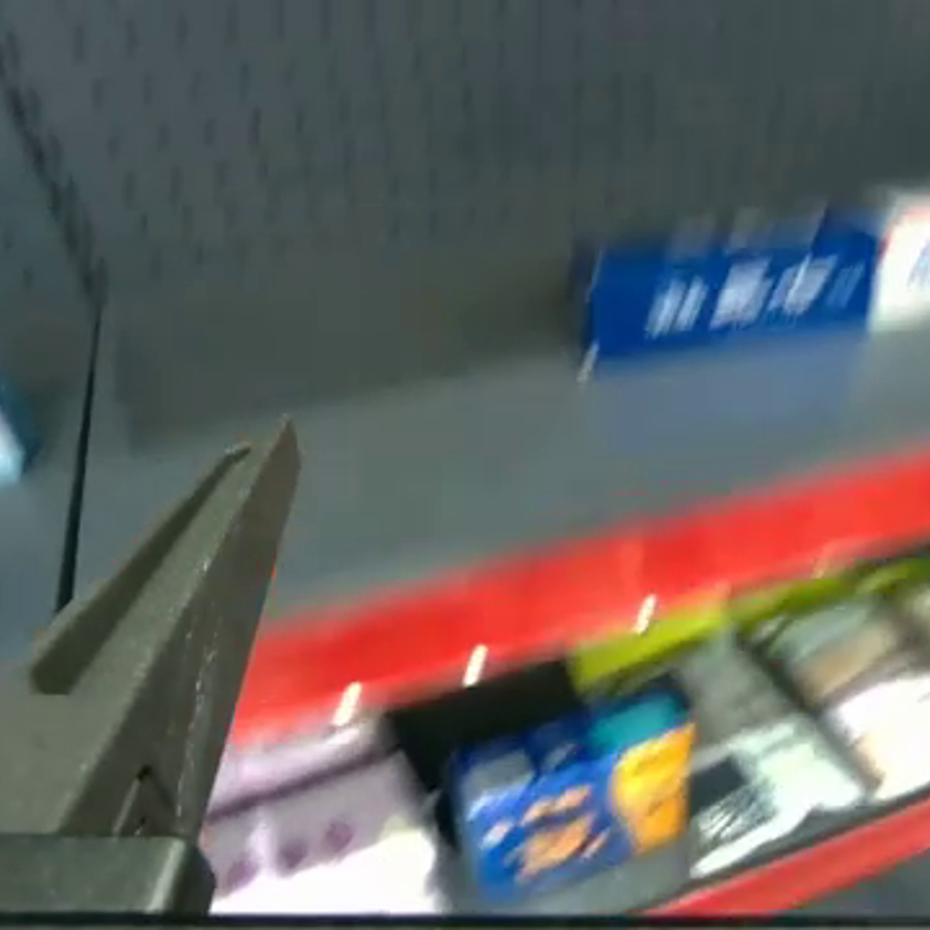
**Question:** Not the length, the width: how wide is the box near (569, 802)?
**Answer:** Around 16.7 cm across.

**Question:** depth of the box near (569, 802)
**Answer:** 58.3 cm.

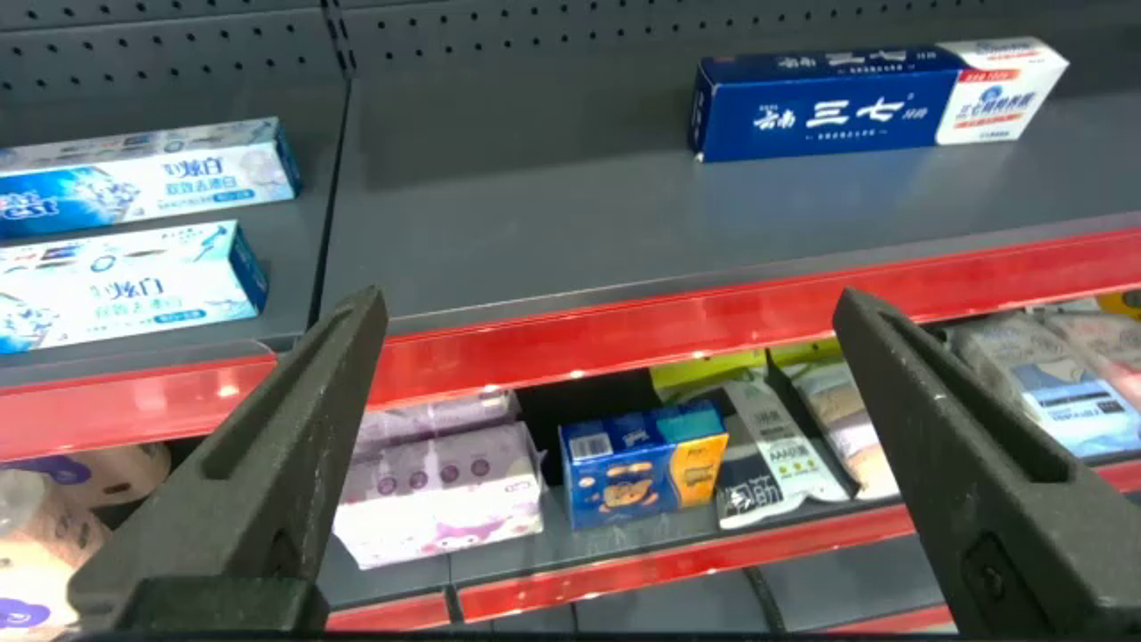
**Question:** Not the length, the width: how wide is the blue-and-white box near (949, 91)?
**Answer:** Around 6.4 cm across.

**Question:** depth of the blue-and-white box near (949, 91)
**Answer:** 37.9 cm.

